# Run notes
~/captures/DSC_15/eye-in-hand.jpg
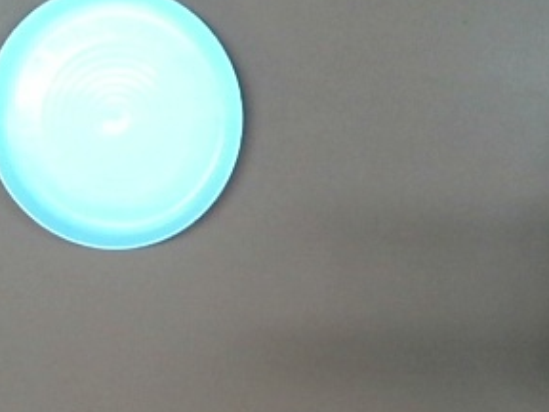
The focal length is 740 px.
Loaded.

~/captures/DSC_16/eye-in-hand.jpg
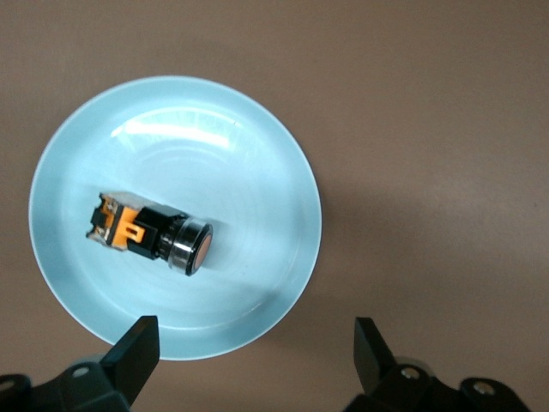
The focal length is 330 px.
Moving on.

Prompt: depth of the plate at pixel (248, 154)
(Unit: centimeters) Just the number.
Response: 22.5

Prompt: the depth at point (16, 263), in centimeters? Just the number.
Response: 23.5

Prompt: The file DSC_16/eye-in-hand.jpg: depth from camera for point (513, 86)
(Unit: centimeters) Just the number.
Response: 23.6

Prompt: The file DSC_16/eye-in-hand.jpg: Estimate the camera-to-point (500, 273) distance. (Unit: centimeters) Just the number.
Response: 25.4

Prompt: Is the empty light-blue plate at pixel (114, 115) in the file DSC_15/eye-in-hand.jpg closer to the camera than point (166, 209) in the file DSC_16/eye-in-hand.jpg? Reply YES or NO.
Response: NO.

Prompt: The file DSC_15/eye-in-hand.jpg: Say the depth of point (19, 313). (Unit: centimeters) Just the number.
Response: 56.1

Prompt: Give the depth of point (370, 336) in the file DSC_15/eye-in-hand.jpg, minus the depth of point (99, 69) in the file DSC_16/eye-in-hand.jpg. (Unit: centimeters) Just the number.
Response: 35.5

